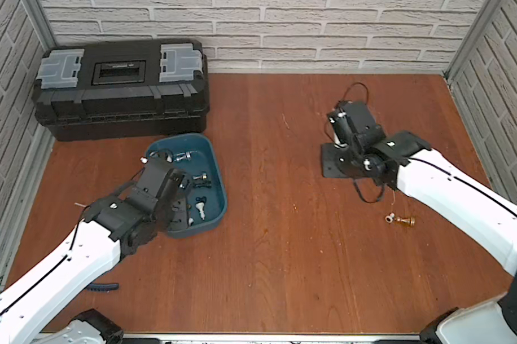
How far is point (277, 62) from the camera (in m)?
1.246
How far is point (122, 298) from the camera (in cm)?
82.9
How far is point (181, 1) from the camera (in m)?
1.089
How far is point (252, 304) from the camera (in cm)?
82.4
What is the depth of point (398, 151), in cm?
59.0
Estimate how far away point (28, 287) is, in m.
0.463
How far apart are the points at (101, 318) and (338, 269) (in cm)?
47.9
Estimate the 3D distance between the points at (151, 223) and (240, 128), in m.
0.532
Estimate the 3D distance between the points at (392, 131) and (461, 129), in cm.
19.6
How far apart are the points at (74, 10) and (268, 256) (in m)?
0.810
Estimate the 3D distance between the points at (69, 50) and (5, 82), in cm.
16.4
